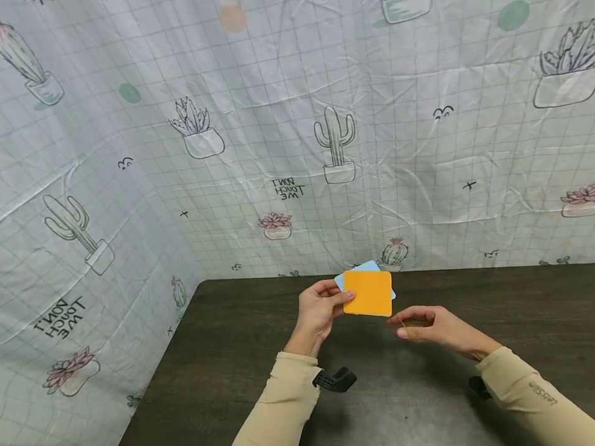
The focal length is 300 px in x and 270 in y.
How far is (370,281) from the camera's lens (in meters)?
0.515

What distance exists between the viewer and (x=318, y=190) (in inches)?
24.04

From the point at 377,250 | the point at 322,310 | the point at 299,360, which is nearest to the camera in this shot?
the point at 299,360

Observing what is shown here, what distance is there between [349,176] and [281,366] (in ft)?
1.270

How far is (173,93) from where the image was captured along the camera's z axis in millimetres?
515

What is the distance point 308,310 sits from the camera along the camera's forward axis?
19.23 inches

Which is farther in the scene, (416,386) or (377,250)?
(377,250)

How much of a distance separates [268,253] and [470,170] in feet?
1.559

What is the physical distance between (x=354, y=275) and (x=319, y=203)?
192mm

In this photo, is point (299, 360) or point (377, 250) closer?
point (299, 360)

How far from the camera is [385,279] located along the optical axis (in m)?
0.508

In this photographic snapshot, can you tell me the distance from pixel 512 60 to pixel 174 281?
791mm

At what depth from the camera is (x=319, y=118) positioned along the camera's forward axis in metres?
0.519

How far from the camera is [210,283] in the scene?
82.6cm

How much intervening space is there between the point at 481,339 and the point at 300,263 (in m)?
0.417

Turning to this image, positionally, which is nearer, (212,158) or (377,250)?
(212,158)

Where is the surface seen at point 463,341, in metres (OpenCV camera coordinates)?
(0.244, 0.194, 0.446)

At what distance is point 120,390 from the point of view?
561mm

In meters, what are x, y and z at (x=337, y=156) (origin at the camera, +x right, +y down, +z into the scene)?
(0.074, -0.139, 0.561)

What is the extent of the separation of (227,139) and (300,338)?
1.359 feet

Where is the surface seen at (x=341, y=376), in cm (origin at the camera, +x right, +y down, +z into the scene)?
(6.4, 24.8, 43.8)

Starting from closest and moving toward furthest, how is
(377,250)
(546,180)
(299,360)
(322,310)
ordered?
(299,360), (322,310), (546,180), (377,250)

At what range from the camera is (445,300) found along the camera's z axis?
0.669 meters
